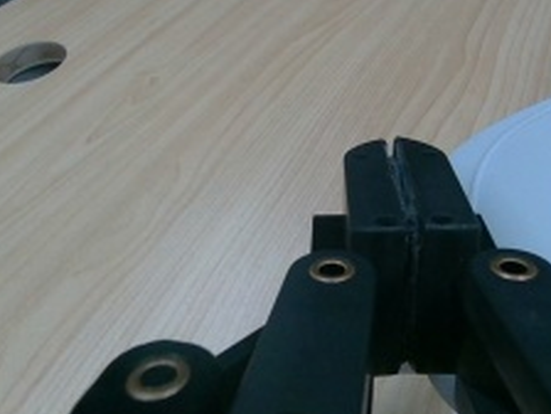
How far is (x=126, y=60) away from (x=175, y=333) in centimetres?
21.8

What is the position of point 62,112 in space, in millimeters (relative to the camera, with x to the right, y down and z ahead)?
(-128, -58, 346)

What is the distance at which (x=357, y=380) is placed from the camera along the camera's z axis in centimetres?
5.7

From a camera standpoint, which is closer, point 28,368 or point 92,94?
point 28,368

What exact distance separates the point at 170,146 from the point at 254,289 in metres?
0.111

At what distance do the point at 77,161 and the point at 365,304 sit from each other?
275 mm

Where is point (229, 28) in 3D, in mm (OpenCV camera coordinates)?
(-31, -128, 387)

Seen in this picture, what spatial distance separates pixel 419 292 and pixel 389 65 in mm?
274

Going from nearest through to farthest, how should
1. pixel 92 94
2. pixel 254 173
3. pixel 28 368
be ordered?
pixel 28 368 → pixel 254 173 → pixel 92 94

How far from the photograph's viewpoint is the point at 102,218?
0.282 m

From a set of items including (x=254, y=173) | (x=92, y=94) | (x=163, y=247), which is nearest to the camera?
(x=163, y=247)

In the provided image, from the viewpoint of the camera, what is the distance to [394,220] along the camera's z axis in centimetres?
8.7

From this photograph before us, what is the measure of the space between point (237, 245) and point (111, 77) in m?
0.171

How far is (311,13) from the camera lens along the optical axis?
38.8 centimetres

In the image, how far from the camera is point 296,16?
0.387m

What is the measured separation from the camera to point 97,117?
1.107ft

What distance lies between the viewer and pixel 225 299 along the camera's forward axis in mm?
239

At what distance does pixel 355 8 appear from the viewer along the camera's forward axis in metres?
0.384

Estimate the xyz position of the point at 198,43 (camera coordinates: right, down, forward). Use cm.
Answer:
(-5.2, -11.4, 37.9)

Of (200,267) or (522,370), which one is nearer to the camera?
(522,370)

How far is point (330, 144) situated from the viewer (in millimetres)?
294

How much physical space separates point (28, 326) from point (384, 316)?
0.202m
